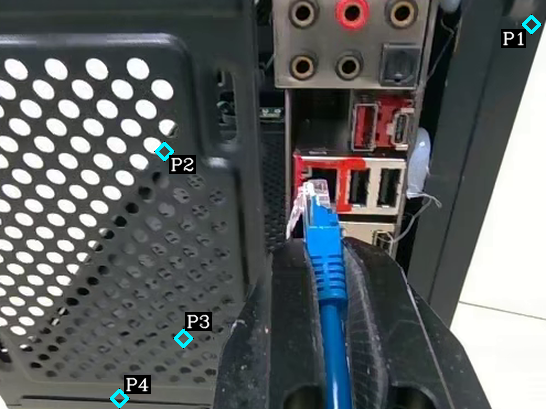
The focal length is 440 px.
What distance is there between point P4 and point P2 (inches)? 5.0 in
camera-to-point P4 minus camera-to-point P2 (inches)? 2.6 in
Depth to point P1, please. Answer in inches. 4.1 in
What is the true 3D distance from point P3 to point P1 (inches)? 6.0 in
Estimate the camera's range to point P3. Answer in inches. 6.6 in
